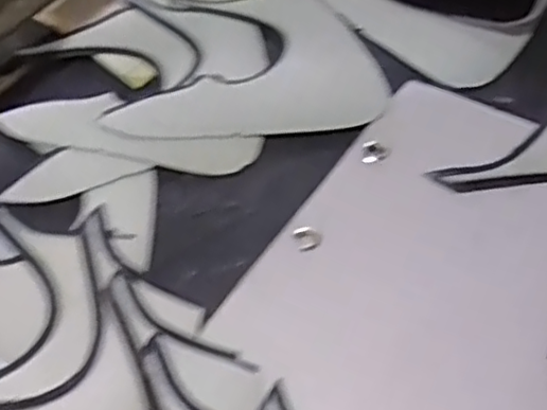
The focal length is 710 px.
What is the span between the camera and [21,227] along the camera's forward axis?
1.456 feet

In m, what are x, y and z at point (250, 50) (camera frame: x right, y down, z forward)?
(-0.017, -0.117, 0.537)

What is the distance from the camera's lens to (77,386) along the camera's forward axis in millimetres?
360

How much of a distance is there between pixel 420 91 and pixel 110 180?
214mm

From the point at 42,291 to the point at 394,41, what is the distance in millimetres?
303

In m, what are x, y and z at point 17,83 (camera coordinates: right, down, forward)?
(-0.195, -0.093, 0.547)

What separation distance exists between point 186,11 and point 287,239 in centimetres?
25.2

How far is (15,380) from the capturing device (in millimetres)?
369

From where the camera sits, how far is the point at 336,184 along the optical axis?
0.439m

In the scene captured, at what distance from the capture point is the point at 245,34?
0.547 metres

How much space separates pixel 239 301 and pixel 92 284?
86mm

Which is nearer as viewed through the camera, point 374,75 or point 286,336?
point 286,336

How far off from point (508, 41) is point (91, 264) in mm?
325

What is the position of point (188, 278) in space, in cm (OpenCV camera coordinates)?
(-4.9, 4.2, 40.6)

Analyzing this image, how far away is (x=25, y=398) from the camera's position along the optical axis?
360 millimetres

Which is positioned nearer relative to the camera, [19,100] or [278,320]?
[278,320]

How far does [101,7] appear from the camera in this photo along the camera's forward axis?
1.918 ft

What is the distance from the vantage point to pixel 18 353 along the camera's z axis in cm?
38.4

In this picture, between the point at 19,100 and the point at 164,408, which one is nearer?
the point at 164,408

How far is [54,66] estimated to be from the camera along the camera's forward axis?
1.823 feet

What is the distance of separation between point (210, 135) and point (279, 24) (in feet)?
0.434
